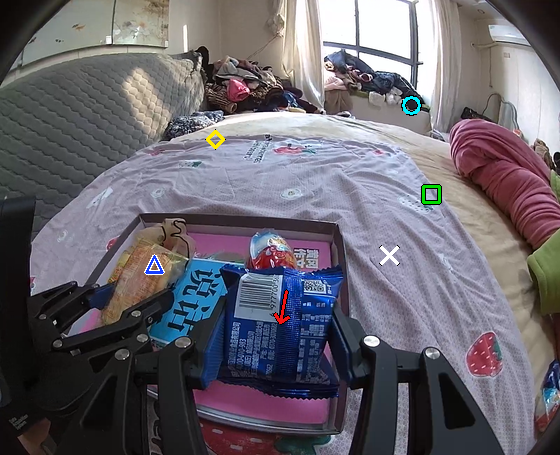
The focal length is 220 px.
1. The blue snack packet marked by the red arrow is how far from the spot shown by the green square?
0.460 m
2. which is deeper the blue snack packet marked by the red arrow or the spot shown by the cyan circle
the spot shown by the cyan circle
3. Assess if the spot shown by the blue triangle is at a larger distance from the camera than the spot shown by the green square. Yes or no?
no
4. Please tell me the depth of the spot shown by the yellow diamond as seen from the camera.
0.660 m
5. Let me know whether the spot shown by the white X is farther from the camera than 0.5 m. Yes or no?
no
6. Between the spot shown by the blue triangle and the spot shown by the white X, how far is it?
0.266 m
